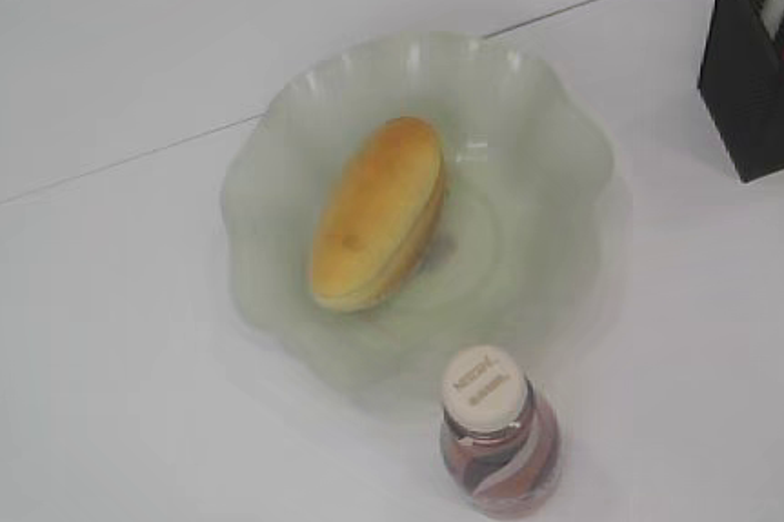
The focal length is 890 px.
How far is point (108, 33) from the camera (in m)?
0.633
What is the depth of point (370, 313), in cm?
52.4
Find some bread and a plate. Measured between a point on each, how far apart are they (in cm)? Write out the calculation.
Bread: at (375, 211), depth ~ 48.1 cm
Plate: at (548, 282), depth ~ 49.2 cm
Gap across the image ~ 10.2 cm
Depth gap = 49.2 - 48.1 = 1.1 cm
Distance = sqrt(gap across the image**2 + depth gap**2) = sqrt(10.2**2 + 1.1**2) = 10.3 cm
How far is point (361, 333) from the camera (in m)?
0.516
